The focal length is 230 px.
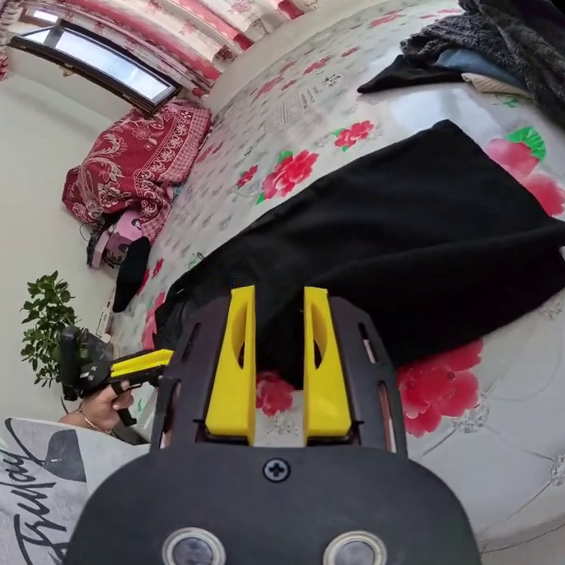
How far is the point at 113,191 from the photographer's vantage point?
34.18 inches

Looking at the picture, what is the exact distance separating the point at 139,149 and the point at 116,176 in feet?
0.889

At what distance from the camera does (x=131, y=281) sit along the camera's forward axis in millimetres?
824

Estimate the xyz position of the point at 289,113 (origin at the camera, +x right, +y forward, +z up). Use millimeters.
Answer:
(29, 616, 539)

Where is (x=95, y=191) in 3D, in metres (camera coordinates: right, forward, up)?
(-0.950, 0.870, 0.485)

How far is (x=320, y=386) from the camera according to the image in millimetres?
69

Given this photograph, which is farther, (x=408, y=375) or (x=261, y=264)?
(x=261, y=264)

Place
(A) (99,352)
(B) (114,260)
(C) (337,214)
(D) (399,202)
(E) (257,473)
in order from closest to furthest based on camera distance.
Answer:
(E) (257,473)
(D) (399,202)
(C) (337,214)
(A) (99,352)
(B) (114,260)

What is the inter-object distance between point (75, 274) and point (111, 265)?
24.0 cm

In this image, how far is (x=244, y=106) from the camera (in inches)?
43.08

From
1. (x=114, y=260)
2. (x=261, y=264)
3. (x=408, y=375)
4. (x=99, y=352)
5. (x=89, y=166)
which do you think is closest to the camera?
(x=408, y=375)

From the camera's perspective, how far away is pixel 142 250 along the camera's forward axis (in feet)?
3.105

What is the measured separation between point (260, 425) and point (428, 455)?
0.636 feet

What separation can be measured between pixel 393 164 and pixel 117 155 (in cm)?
131.5

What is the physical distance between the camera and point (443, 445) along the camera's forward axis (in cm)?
12.8

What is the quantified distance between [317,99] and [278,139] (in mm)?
181

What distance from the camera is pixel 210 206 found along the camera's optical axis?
66.5 centimetres

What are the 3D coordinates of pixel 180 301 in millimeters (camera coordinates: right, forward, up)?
(-216, 446, -38)

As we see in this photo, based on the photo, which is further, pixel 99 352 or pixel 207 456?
pixel 99 352

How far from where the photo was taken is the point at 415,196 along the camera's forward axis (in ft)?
0.754

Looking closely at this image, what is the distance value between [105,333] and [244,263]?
44.44 inches

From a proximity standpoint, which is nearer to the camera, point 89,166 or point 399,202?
point 399,202

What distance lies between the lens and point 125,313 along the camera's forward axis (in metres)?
0.896
